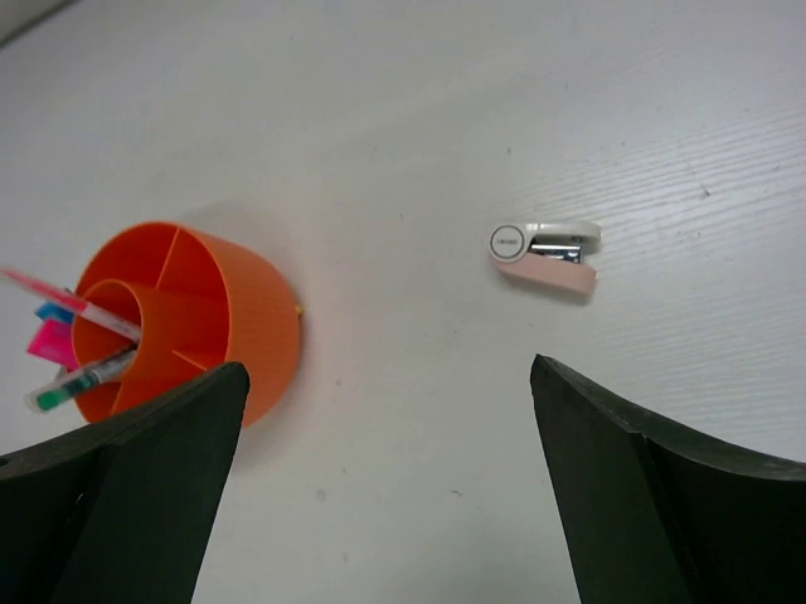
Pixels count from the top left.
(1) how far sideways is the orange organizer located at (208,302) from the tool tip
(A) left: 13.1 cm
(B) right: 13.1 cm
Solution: A
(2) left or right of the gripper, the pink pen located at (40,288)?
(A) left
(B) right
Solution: A
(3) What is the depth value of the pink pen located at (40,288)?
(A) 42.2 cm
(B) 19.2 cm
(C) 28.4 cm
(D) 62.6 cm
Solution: C
